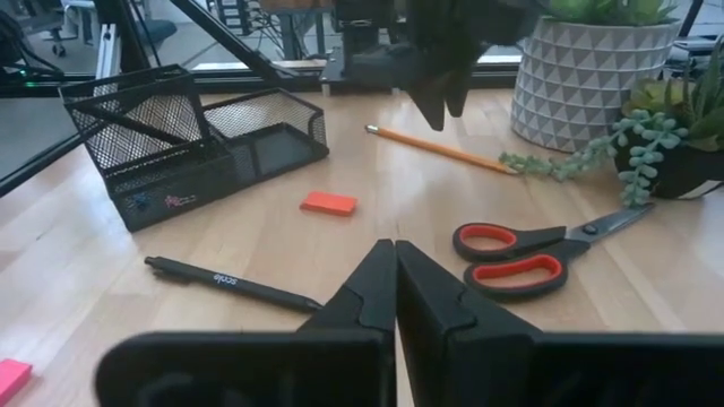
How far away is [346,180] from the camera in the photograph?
36.7 cm

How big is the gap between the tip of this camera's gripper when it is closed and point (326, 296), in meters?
0.149

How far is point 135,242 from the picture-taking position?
30.0 cm

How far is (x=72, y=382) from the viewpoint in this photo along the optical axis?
0.665 ft

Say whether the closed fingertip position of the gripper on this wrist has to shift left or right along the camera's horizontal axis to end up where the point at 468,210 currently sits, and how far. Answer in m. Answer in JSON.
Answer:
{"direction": "right", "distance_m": 0.084}

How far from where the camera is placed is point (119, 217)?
328 millimetres

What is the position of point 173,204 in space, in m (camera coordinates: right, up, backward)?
(-0.164, -0.001, -0.320)

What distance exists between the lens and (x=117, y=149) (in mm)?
339

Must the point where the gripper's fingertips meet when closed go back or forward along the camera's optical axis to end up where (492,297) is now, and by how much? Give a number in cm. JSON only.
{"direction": "forward", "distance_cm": 12.6}

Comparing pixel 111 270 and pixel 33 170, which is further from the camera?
pixel 33 170

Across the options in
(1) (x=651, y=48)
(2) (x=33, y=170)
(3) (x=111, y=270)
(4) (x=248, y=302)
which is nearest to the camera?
(4) (x=248, y=302)

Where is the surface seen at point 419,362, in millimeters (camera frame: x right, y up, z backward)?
(13, -34, -78)

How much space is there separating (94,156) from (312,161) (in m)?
0.201

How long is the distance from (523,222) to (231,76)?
0.516m

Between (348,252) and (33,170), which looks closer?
(348,252)

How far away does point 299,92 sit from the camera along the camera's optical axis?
58.5 centimetres

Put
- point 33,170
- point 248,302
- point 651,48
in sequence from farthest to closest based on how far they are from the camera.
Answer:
1. point 33,170
2. point 651,48
3. point 248,302

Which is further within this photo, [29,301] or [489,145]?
[489,145]

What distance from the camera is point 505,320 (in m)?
0.062

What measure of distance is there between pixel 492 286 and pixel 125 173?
345 millimetres

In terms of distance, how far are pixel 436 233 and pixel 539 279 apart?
0.081 meters

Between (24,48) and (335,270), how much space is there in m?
0.757

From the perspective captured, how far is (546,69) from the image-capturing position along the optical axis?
14.41 inches

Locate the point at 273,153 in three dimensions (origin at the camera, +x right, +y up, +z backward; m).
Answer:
(-0.098, 0.056, -0.414)

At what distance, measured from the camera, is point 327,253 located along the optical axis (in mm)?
281

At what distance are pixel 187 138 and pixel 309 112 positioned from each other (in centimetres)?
12.9

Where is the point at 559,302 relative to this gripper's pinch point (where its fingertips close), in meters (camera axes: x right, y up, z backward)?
(0.118, -0.046, -0.126)
